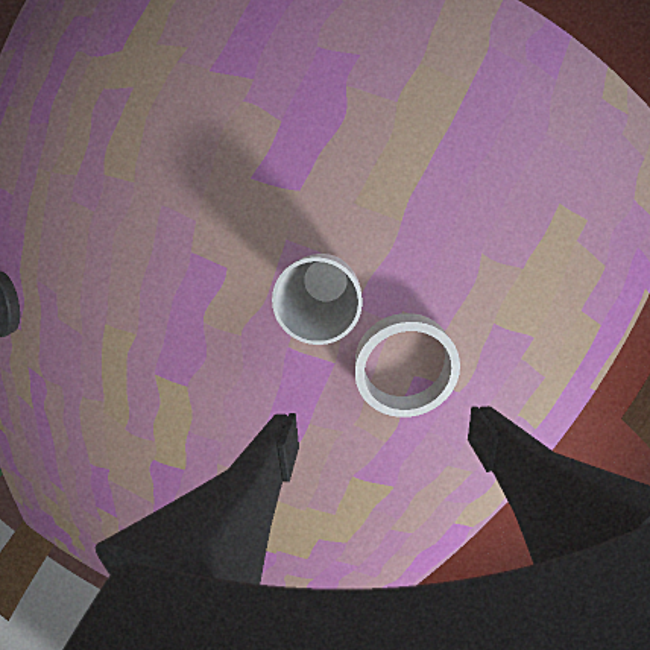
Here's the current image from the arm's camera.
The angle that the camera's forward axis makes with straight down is 20°.
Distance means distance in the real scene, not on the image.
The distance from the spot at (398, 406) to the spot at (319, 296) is 122 mm.
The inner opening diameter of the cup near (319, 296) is 52 mm.
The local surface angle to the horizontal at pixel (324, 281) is 0°.
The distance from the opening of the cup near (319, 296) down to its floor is 69 mm.
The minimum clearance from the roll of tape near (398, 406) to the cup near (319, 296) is 32 mm.
